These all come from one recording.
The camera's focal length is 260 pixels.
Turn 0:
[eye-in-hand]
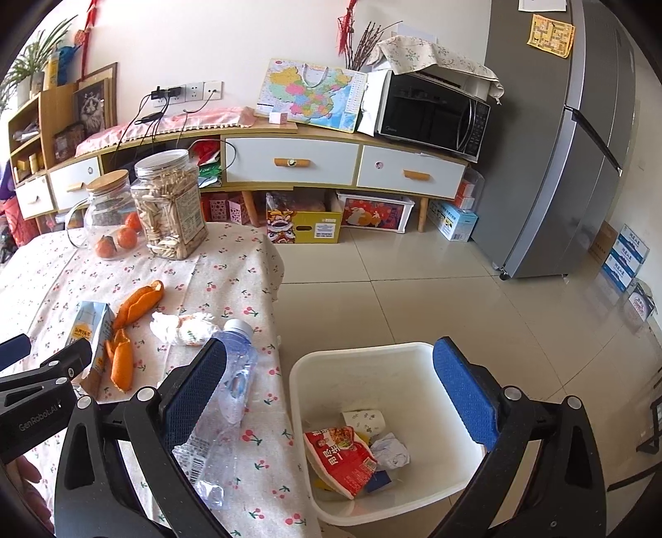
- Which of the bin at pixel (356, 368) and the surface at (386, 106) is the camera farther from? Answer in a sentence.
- The surface at (386, 106) sits farther back.
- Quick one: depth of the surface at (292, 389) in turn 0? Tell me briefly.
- Depth: 27.5 cm.
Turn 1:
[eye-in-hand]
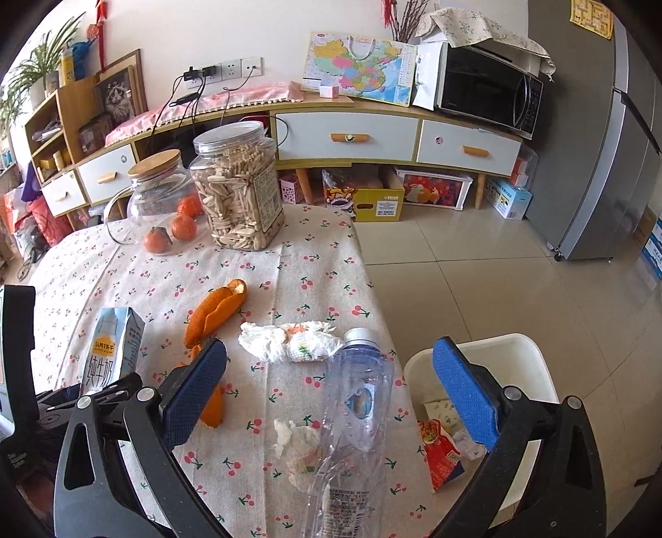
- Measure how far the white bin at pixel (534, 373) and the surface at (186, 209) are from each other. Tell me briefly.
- About 55.2 cm, straight-line.
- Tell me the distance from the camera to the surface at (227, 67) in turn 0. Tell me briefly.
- Maybe 74.8 cm.
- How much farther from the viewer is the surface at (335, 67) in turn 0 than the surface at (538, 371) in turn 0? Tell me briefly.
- Just about 20.3 cm.
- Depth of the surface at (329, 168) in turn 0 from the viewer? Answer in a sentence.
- Its depth is about 86.9 cm.
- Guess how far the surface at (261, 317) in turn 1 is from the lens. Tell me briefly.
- Maybe 24.9 cm.
